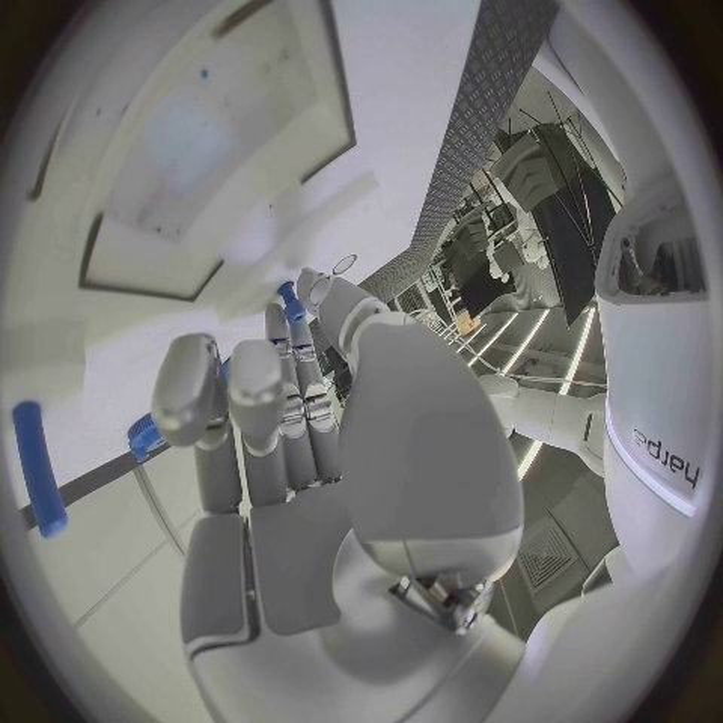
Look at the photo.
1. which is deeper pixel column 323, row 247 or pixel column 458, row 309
pixel column 458, row 309
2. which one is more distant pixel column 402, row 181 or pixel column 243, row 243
pixel column 402, row 181
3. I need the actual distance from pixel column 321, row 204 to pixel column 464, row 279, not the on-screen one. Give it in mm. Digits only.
3157
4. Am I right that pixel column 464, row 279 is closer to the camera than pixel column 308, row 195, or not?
no
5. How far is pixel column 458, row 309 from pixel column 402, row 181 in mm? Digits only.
3643
